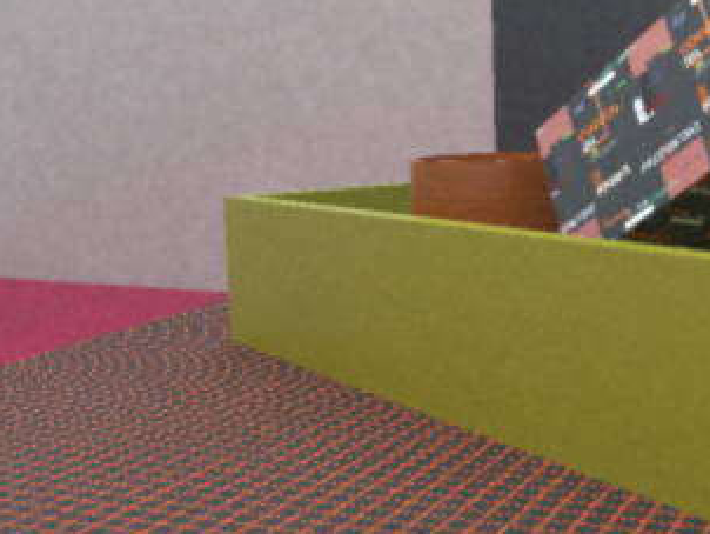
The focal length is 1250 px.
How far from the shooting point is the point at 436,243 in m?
0.47

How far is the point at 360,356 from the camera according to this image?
0.53m

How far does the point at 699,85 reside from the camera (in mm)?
414

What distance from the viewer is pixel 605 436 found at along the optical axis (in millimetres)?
390

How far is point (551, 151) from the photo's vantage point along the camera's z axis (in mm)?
480

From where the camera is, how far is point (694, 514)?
0.36 m

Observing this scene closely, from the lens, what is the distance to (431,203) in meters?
0.54
